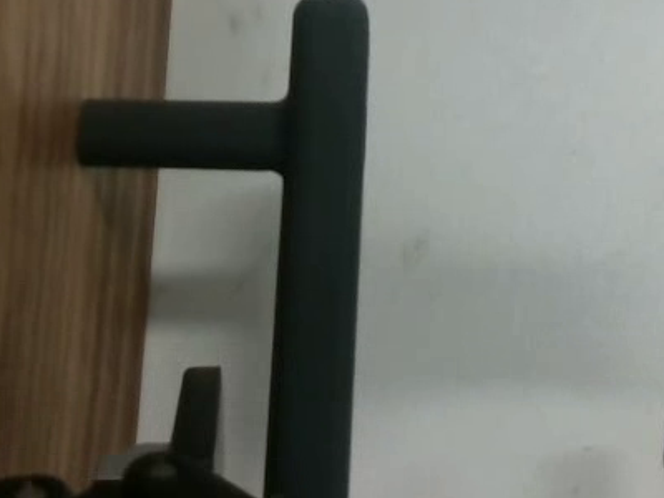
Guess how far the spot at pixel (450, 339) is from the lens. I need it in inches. About 9.7 inches
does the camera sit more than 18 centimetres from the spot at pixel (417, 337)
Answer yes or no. Yes
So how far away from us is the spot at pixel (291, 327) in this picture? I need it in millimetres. About 178 millimetres
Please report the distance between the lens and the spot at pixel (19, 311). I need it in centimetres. About 16.7 centimetres
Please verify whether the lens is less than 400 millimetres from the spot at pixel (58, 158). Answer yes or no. Yes
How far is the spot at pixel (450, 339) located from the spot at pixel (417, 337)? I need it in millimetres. About 8 millimetres
